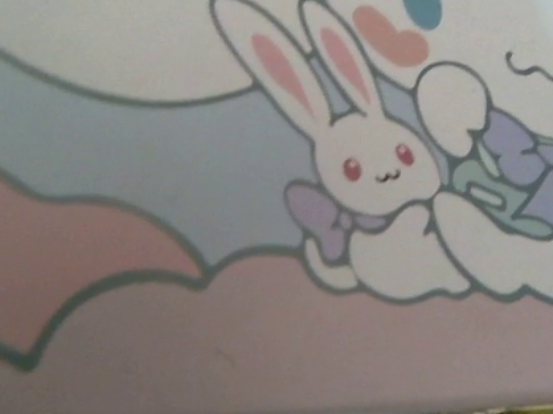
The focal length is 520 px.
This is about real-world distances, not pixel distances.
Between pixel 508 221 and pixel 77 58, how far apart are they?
4.5 cm

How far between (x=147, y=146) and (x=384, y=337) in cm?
2.7

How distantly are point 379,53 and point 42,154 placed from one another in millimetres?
35

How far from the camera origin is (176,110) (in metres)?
0.047

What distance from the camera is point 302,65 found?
5.3cm

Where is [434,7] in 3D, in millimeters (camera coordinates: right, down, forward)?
(19, -24, 60)

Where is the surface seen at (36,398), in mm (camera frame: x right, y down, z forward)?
(-16, 13, 36)

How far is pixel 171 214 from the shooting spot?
4.3 centimetres

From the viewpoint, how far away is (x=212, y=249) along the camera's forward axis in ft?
0.140

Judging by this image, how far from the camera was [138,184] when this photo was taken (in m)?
0.043

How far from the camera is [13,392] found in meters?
0.036

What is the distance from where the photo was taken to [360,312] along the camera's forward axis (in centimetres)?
4.6

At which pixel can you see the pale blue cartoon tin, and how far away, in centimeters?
(302,105), 5.1 centimeters

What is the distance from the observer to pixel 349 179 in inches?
1.95
